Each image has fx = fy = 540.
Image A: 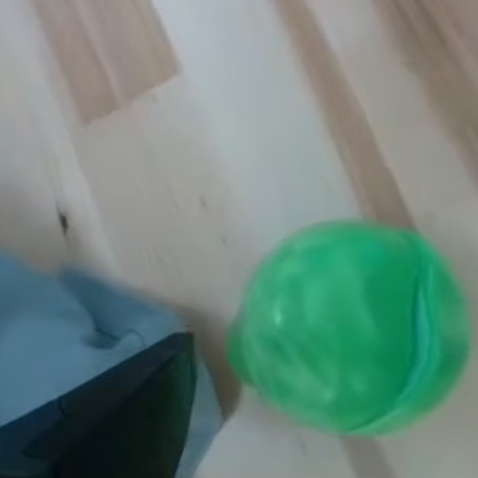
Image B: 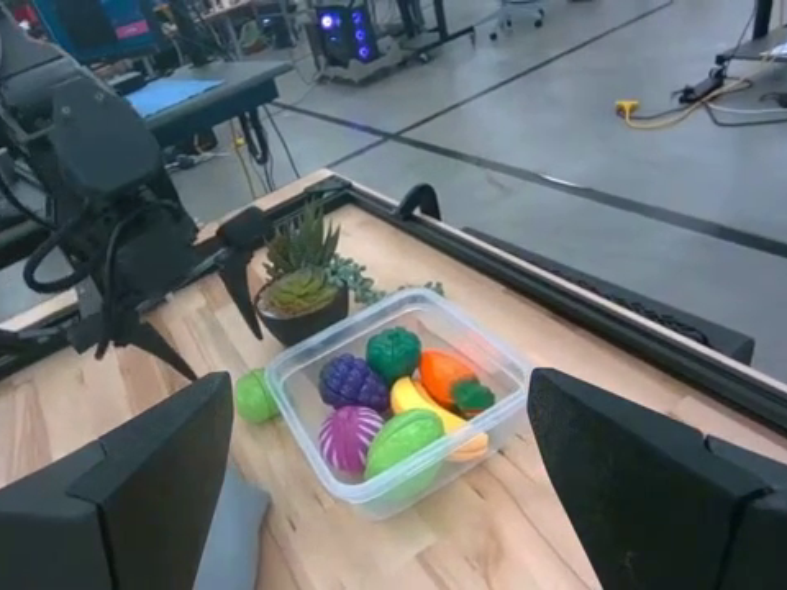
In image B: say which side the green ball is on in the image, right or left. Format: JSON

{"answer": "left"}

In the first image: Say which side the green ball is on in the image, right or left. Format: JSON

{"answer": "right"}

